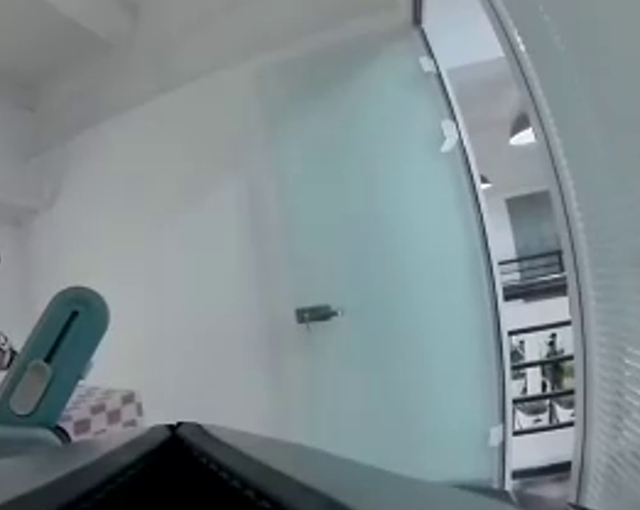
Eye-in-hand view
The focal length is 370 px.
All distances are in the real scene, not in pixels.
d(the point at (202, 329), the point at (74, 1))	2.3 metres.
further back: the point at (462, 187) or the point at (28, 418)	The point at (462, 187).
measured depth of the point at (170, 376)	2.0 metres.
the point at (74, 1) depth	1.8 metres.
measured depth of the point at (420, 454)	1.7 metres.
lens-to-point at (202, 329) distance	2.0 metres.
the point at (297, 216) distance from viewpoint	1.9 metres.
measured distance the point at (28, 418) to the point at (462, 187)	1.9 metres.
